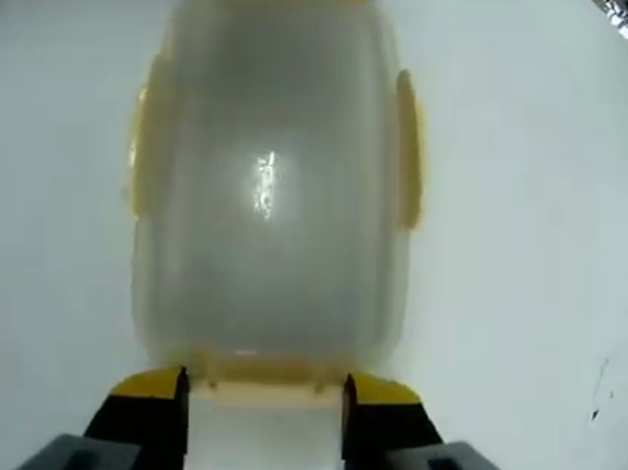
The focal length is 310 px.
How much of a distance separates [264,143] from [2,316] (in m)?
0.164

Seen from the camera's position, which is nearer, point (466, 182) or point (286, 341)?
point (286, 341)

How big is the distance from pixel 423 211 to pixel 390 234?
0.064 ft

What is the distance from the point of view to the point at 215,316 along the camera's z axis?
114 mm

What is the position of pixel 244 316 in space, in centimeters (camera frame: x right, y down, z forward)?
(-2.6, 3.2, 11.6)

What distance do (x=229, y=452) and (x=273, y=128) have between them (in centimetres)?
14.6

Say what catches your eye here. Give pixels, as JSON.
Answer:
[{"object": "clear plastic food container", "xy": [268, 183]}, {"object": "round white table", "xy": [558, 213]}]

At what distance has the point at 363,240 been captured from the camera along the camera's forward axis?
126 millimetres

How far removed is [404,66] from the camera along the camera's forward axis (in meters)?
0.136

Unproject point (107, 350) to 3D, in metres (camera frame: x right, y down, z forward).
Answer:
(-0.088, 0.053, 0.109)

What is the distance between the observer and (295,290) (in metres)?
0.120

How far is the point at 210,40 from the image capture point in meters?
0.119

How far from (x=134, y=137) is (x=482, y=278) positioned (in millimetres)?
174

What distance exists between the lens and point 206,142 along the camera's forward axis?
11.7 centimetres

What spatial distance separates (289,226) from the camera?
0.394ft

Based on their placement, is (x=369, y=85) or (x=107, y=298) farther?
(x=369, y=85)

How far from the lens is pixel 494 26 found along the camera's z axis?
0.498 ft
